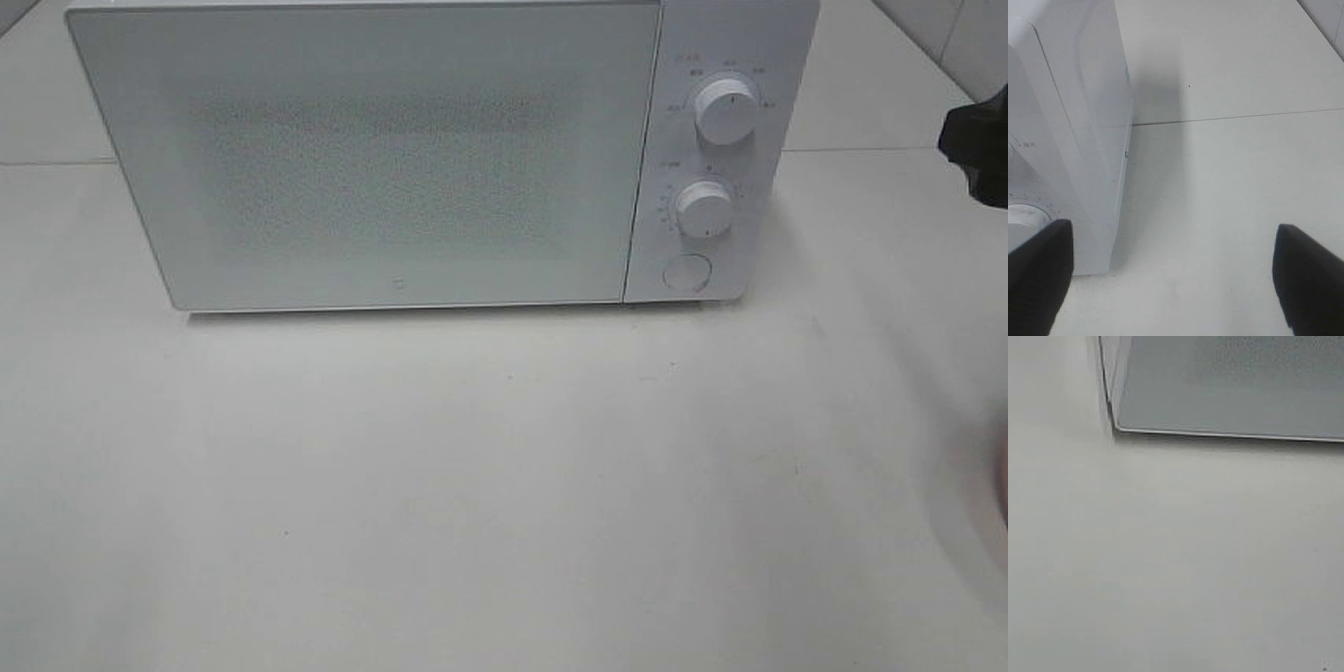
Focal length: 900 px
Query: depth of the point at [1164, 521]
[inches] Digits only.
Result: 17.1
Query: the point at [1022, 394] vs the point at [1276, 665], which is further away
Result: point at [1022, 394]
Query: I want to know how far the point at [1013, 483] is from the camera. [inches] Digits only.
Result: 17.4
Query: Guess how far the point at [1208, 488] is from the lens. [inches] Digits only.
Result: 17.5
Query: please estimate depth for the point at [1089, 495]
[inches] Digits only.
Result: 17.4
